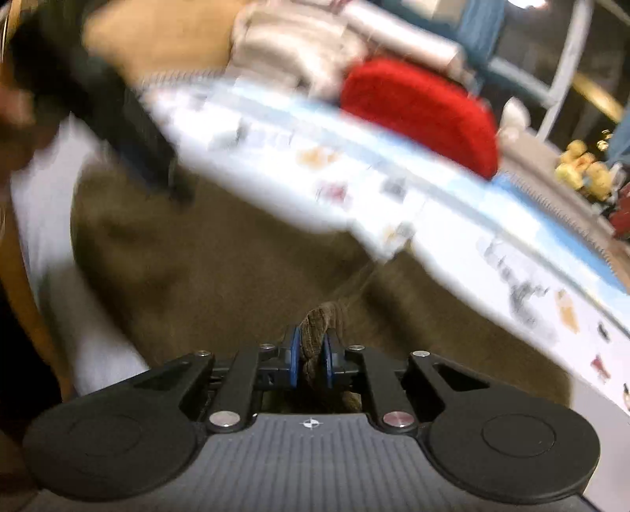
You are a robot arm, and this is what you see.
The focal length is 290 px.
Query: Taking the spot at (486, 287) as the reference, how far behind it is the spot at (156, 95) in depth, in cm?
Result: 31.1 cm.
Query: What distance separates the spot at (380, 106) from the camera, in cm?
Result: 83.6 cm.
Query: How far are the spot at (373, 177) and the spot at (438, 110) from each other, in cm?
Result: 45.0 cm.
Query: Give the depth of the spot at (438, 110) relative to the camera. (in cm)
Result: 74.8 cm.
